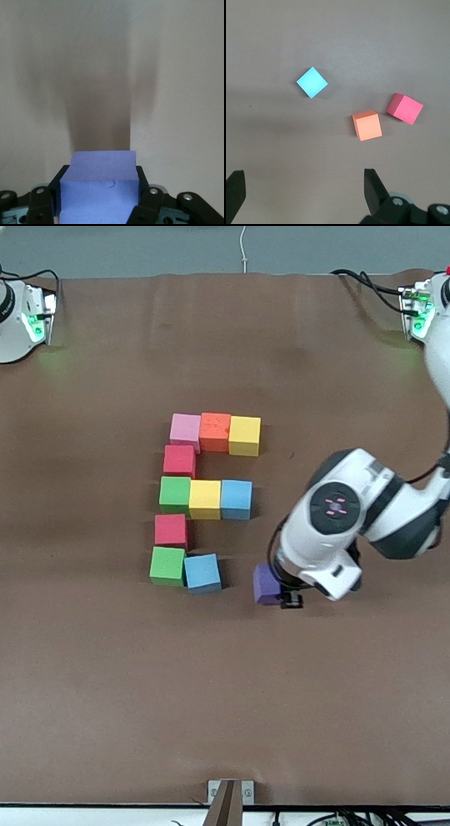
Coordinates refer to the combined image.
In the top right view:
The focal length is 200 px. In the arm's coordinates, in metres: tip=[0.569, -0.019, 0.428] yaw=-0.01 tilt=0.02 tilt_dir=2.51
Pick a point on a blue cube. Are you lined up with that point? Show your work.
Blue cube: pixel (312, 83)
Where the gripper would land: (315, 104)
Offset right in the image ~ -0.007 m
Offset up in the image ~ 0.064 m
Image right, in the arm's axes = (cos(yaw), sin(yaw)) = (cos(-0.01), sin(-0.01)) = (1.000, -0.010)
Image up, in the arm's axes = (-sin(yaw), cos(yaw)) = (0.010, 1.000)
Move = offset right * image right + offset up * image up = -0.007 * (1.000, -0.010) + 0.064 * (0.010, 1.000) = (-0.006, 0.064) m
Target = tip + move = (0.569, -0.019) + (-0.006, 0.064) = (0.563, 0.045) m
Distance to move = sqrt((-0.006)**2 + 0.064**2) = 0.064 m
Lined up (within 0.02 m)? 0.064 >= 0.02, so no
